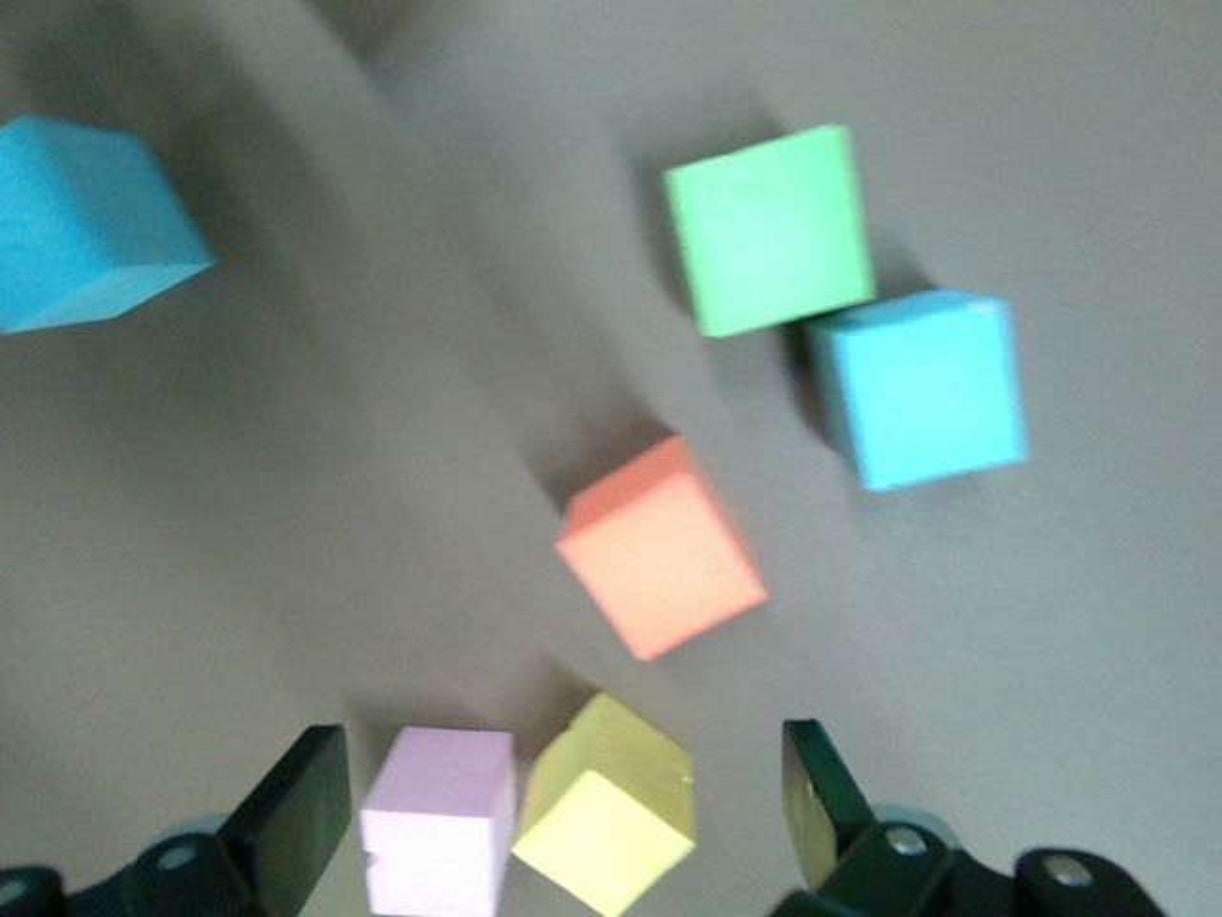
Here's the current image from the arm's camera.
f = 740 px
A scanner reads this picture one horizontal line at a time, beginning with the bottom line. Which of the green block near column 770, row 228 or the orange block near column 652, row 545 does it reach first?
the orange block

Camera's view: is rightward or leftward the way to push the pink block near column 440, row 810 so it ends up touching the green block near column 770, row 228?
rightward

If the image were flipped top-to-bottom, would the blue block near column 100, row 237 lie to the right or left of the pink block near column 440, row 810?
left

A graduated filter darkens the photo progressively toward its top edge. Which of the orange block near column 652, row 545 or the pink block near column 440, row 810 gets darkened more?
the orange block

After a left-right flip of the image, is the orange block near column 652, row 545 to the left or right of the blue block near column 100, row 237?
left

